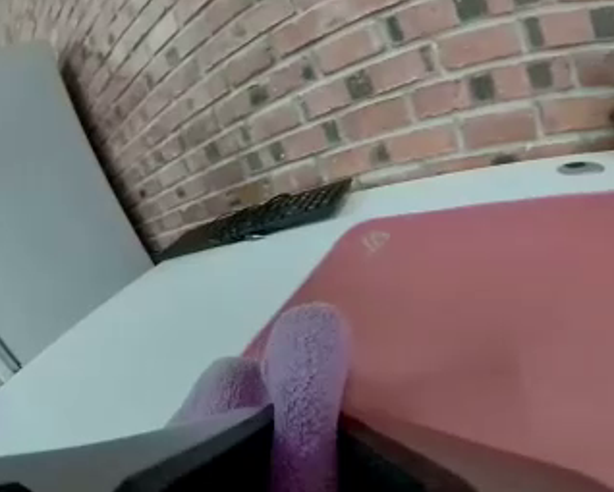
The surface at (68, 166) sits 677 millimeters from the camera.
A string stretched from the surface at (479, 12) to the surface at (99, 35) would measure 892 millimeters.
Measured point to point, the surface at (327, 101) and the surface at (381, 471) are 507 millimeters apart.
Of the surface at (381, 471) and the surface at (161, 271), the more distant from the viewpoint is the surface at (161, 271).
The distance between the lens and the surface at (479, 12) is 305 millimeters.
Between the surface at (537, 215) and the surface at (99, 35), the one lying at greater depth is the surface at (99, 35).
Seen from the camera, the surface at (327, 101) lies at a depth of 469 millimeters.
